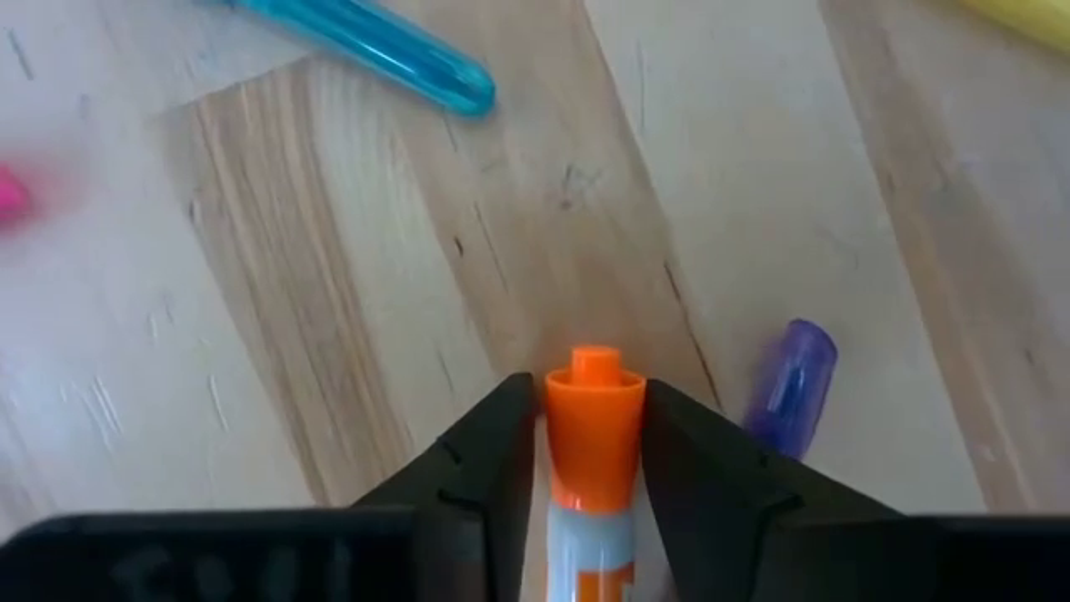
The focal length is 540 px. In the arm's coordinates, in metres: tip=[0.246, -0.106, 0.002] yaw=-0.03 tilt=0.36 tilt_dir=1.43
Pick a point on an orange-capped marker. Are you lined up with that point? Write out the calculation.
Orange-capped marker: at (592, 443)
Going straight down, the gripper lands at: (589, 400)
Offset right in the picture ≈ -0.002 m
Offset up in the picture ≈ -0.006 m
Picture right, in the arm's axes = (cos(yaw), sin(yaw)) = (cos(-0.03), sin(-0.03)) = (1.000, -0.030)
Picture up, in the arm's axes = (-sin(yaw), cos(yaw)) = (0.030, 1.000)
Move = offset right · picture right + offset up · picture up = -0.002 · (1.000, -0.030) + (-0.006) · (0.030, 1.000) = (-0.002, -0.006) m
Target = tip + move = (0.246, -0.106) + (-0.002, -0.006) = (0.244, -0.112) m
Length of the move = √((-0.002)² + (-0.006)²) = 0.006 m
Lined up (within 0.02 m)? 0.006 < 0.02, so yes
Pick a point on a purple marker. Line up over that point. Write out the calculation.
Purple marker: at (789, 385)
Going straight down, the gripper lands at: (589, 400)
Offset right in the picture ≈ 0.039 m
Offset up in the picture ≈ 0.003 m
Picture right, in the arm's axes = (cos(yaw), sin(yaw)) = (cos(-0.03), sin(-0.03)) = (1.000, -0.030)
Picture up, in the arm's axes = (-sin(yaw), cos(yaw)) = (0.030, 1.000)
Move = offset right · picture right + offset up · picture up = 0.039 · (1.000, -0.030) + 0.003 · (0.030, 1.000) = (0.039, 0.002) m
Target = tip + move = (0.246, -0.106) + (0.039, 0.002) = (0.285, -0.104) m
Length of the move = √(0.039² + 0.002²) = 0.039 m
Already lined up (within 0.02 m)? 0.039 ≥ 0.02, so no
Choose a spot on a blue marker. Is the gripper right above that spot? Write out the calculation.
Blue marker: at (371, 51)
Going straight down, the gripper lands at: (589, 400)
Offset right in the picture ≈ -0.041 m
Offset up in the picture ≈ 0.065 m
Picture right, in the arm's axes = (cos(yaw), sin(yaw)) = (cos(-0.03), sin(-0.03)) = (1.000, -0.030)
Picture up, in the arm's axes = (-sin(yaw), cos(yaw)) = (0.030, 1.000)
Move = offset right · picture right + offset up · picture up = -0.041 · (1.000, -0.030) + 0.065 · (0.030, 1.000) = (-0.039, 0.066) m
Target = tip + move = (0.246, -0.106) + (-0.039, 0.066) = (0.207, -0.040) m
Length of the move = √((-0.039)² + 0.066²) = 0.077 m
Lined up (within 0.02 m)? 0.077 ≥ 0.02, so no
